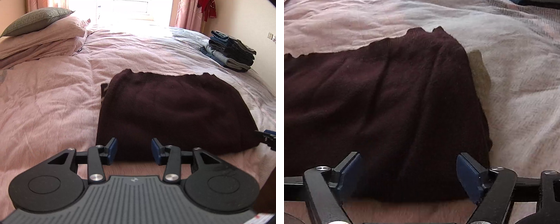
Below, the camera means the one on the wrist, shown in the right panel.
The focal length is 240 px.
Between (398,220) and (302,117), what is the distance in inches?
5.96

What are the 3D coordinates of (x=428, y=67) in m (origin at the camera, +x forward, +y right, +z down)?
(0.285, 0.008, -0.052)

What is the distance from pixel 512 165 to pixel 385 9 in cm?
51.8

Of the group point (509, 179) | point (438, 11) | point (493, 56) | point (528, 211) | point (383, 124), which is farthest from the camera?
point (438, 11)

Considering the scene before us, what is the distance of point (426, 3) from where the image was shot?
0.58 metres

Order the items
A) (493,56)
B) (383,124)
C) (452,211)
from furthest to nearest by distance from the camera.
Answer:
(493,56) → (383,124) → (452,211)

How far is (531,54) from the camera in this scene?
0.35m

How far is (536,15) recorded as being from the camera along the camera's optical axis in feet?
1.58

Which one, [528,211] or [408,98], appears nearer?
[528,211]

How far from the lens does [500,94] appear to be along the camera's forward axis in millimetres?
295

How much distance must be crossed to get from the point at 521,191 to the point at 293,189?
0.09m

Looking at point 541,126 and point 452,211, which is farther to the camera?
point 541,126

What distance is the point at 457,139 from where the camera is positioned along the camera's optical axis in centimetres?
21.2

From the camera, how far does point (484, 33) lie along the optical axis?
385 mm

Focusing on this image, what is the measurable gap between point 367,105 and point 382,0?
49.3cm

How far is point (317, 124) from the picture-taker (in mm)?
243

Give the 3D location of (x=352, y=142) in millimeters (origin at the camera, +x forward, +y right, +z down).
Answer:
(224, -65, 29)

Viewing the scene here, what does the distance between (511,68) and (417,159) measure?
203mm

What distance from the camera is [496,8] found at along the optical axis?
20.41 inches

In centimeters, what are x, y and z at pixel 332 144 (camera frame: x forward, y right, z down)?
(22.5, -8.6, 3.2)

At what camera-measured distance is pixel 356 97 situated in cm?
26.8

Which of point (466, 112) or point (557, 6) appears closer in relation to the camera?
point (466, 112)

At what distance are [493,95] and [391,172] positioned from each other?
16.1 centimetres
